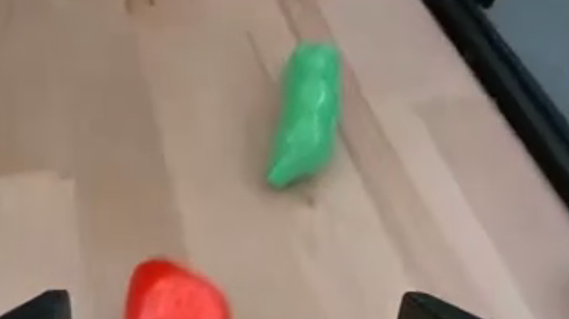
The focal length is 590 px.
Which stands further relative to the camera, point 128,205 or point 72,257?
point 128,205

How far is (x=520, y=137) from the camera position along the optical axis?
0.352 meters

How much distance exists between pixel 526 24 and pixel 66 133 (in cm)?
179.5

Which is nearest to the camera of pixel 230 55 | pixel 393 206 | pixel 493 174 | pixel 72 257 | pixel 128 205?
pixel 72 257

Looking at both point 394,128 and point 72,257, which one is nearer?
point 72,257

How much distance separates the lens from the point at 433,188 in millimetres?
314

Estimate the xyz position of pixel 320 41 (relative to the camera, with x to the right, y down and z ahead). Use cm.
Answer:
(1.9, -7.1, 37.6)

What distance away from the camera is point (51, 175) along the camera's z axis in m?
0.281

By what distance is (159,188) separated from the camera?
11.26 inches

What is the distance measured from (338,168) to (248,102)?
62mm

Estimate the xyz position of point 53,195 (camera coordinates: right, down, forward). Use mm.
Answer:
(-112, 17, 273)

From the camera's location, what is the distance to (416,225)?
29.7 cm

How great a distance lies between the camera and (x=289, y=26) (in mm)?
381

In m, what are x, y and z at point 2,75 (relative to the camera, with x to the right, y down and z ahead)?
(-0.160, -0.049, 0.319)

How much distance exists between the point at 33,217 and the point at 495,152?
0.240m

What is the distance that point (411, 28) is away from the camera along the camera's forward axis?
1.301ft

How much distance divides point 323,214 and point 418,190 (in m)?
0.052

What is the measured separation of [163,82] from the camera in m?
0.334

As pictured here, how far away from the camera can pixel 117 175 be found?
0.942 ft

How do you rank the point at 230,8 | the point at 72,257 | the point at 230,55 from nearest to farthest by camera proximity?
the point at 72,257
the point at 230,55
the point at 230,8

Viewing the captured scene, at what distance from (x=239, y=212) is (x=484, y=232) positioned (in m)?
0.117

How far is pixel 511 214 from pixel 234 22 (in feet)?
0.627

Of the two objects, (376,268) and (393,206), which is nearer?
(376,268)
